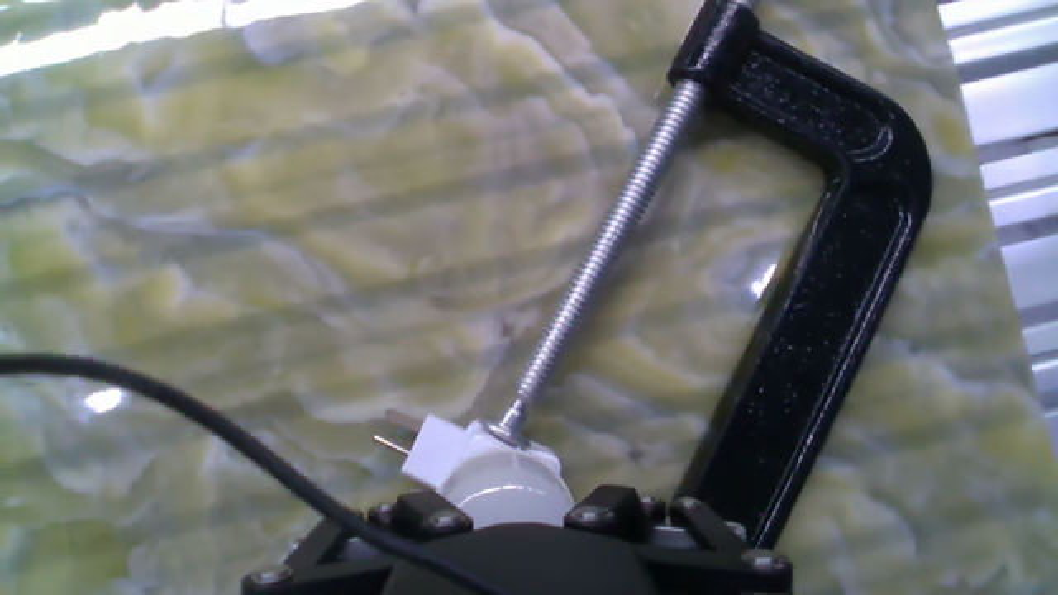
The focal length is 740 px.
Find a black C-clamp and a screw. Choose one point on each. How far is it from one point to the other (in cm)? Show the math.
Black C-clamp: pixel (814, 108), depth: about 33.7 cm
Screw: pixel (688, 98), depth: about 32.8 cm
Offset in the image plane: about 5.8 cm
Depth offset = 33.7 - 32.8 = 0.9 cm
Total distance = sqrt(offset in the image plane^2 + depth offset^2) = sqrt(5.8^2 + 0.9^2) = 5.9 cm
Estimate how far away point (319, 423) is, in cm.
33.8
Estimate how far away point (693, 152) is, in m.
0.35
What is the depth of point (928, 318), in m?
0.35
